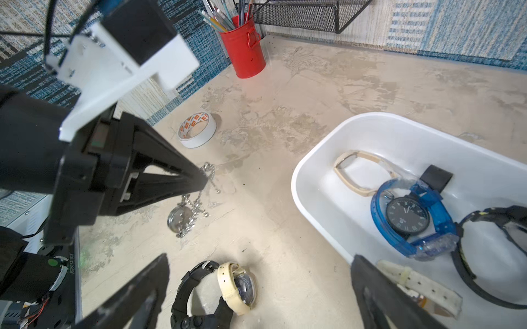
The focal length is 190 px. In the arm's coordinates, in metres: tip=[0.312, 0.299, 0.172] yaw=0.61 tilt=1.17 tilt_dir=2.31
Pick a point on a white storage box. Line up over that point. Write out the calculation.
White storage box: at (412, 147)
Going straight down, the gripper lands at: (302, 301)
Error right in the image ≈ 0.163 m
Error up in the image ≈ 0.141 m
Image right, in the arm's axes = (cos(yaw), sin(yaw)) = (cos(0.61), sin(0.61)) = (0.820, 0.573)
Image up, in the arm's axes = (-sin(yaw), cos(yaw)) = (-0.573, 0.820)
Move = error right · image right + error up · image up = 0.163 · (0.820, 0.573) + 0.141 · (-0.573, 0.820) = (0.053, 0.209) m
Goal = tip + move = (0.312, 0.299) + (0.053, 0.209) = (0.365, 0.508) m
Length of the move = √(0.053² + 0.209²) = 0.216 m
Already lined up (within 0.02 m)? 0.216 ≥ 0.02, so no
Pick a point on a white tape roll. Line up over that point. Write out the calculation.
White tape roll: at (196, 141)
Going straight down, the gripper lands at: (302, 301)
Error right in the image ≈ -0.192 m
Error up in the image ≈ 0.276 m
Image right, in the arm's axes = (cos(yaw), sin(yaw)) = (cos(0.61), sin(0.61)) = (0.820, 0.573)
Image up, in the arm's axes = (-sin(yaw), cos(yaw)) = (-0.573, 0.820)
Move = error right · image right + error up · image up = -0.192 · (0.820, 0.573) + 0.276 · (-0.573, 0.820) = (-0.316, 0.116) m
Goal = tip + move = (0.312, 0.299) + (-0.316, 0.116) = (-0.004, 0.415) m
Length of the move = √((-0.316)² + 0.116²) = 0.337 m
Already lined up (within 0.02 m)? 0.337 ≥ 0.02, so no
